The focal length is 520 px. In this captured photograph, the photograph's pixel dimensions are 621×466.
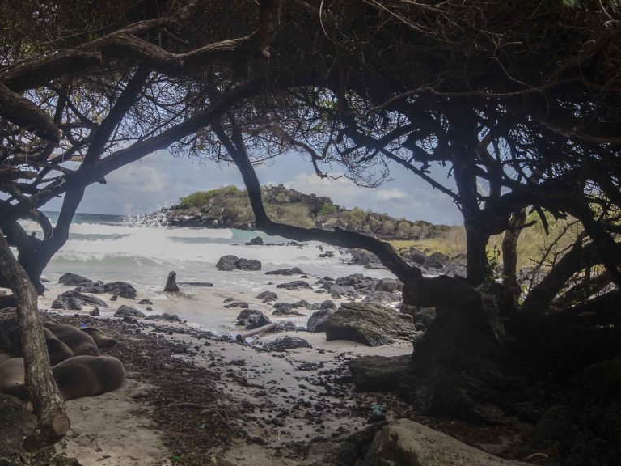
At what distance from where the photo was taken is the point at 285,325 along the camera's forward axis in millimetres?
10675

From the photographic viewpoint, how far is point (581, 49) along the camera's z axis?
3.67 metres

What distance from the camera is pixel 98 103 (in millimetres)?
7346

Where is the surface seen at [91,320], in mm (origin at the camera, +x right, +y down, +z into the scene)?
(-3625, 1454, 8519)

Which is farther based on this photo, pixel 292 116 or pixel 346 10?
pixel 292 116

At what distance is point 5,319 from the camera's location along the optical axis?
6371mm

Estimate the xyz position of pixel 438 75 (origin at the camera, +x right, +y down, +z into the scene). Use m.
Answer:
(1.09, -1.34, 4.51)

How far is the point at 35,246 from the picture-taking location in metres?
6.06

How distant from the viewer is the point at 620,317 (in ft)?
17.9

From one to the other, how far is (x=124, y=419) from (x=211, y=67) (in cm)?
368

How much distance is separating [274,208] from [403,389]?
130 ft

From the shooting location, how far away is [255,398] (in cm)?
547

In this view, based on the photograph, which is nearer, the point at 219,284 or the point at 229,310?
the point at 229,310

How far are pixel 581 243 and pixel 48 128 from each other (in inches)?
220

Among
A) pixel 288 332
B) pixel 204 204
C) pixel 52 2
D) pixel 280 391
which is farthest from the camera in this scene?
pixel 204 204

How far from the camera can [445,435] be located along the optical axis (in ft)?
11.1

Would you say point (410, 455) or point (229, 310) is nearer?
point (410, 455)

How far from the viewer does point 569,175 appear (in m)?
5.39

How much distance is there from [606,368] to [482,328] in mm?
1607

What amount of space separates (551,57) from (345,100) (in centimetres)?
211

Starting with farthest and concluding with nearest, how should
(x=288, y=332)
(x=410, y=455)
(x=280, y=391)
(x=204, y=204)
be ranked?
(x=204, y=204), (x=288, y=332), (x=280, y=391), (x=410, y=455)

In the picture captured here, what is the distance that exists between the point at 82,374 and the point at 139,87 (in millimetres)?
2946

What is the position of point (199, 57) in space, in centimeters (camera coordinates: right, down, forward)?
(-86, -135, 399)
